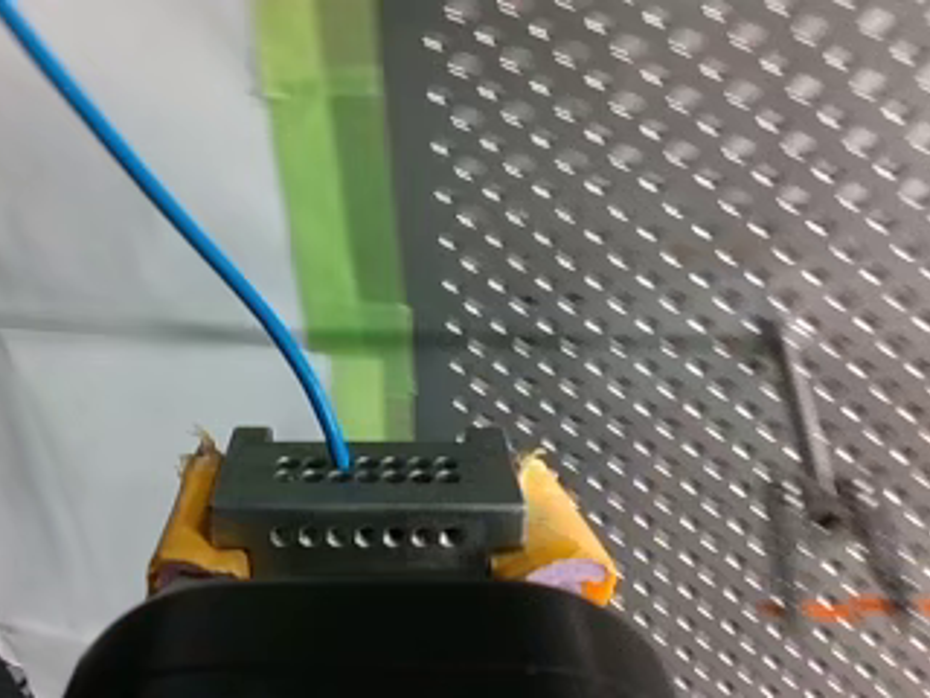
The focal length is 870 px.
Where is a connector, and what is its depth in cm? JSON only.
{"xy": [367, 504], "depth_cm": 11.2}
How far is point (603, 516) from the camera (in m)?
0.41
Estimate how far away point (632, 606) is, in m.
0.43
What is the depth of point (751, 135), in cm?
32.0
